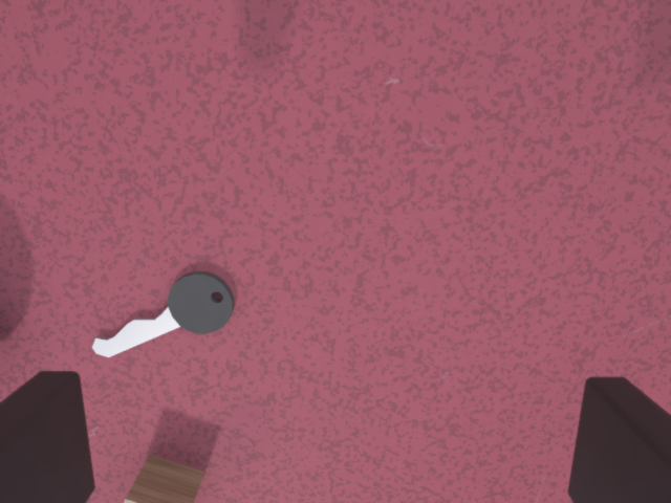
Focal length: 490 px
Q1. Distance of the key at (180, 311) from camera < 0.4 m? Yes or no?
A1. yes

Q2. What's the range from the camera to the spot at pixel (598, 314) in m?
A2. 0.162 m

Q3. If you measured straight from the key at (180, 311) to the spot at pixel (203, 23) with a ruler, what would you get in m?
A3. 0.088 m

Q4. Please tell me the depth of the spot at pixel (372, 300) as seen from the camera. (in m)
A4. 0.162 m

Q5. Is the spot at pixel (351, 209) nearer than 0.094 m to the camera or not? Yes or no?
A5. no

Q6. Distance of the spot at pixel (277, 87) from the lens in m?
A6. 0.143 m

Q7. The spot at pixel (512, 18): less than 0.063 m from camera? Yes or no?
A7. no

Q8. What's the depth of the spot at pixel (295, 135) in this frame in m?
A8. 0.147 m

